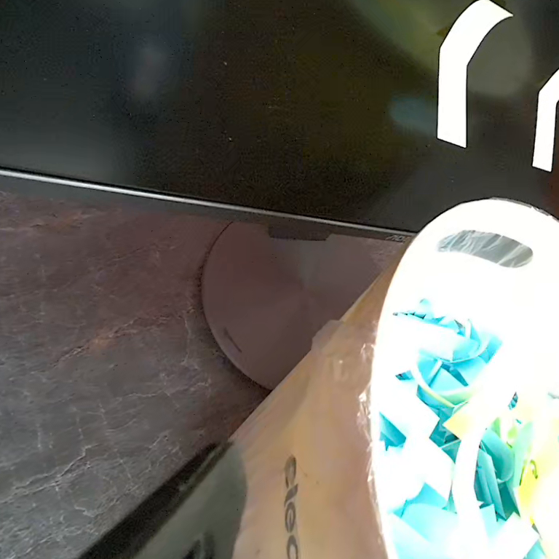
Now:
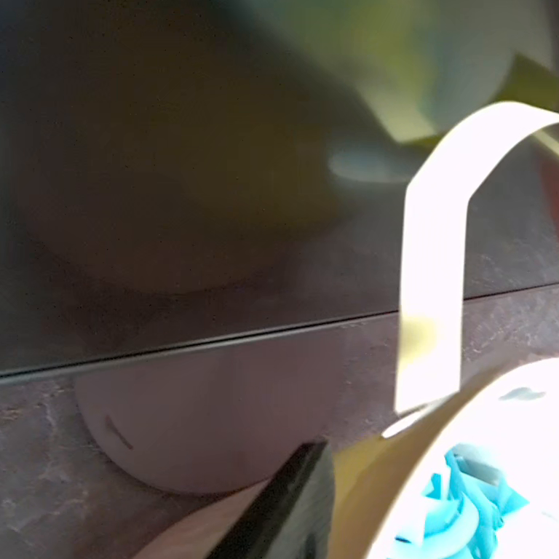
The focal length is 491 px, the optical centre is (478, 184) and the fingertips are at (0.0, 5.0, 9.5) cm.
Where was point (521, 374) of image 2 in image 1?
[482, 211]
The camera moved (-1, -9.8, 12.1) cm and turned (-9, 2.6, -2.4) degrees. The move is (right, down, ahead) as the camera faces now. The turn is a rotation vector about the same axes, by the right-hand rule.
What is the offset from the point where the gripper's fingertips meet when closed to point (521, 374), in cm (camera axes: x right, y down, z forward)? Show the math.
Same point in image 1: (482, 211)
Lens distortion: small
Corrected for the turn = (482, 211) rotated by (9, -2.6, 2.4) degrees = (460, 133)
Disparity in y = 133 - 374 = -241 px
Pixels from centre = 133 - 184 = -51 px
Depth = (focal length × move down - pixels from centre × move ahead) / disparity = (491 × (-9.8) - (-51) × 12.1) / (-241) = (-4811.8 - (-617.1)) / (-241) = -4194.7 / (-241) = 17.4 cm
Right of the camera ≈ 1.5 cm
Down from the camera ≈ 6.3 cm
Offset = (right, down, depth) - fingertips = (1.5, 6.3, 17.4) - (0.0, 5.0, 9.5) = (1.5, 1.3, 7.9) cm
Would the fingertips close on that exact spot? no
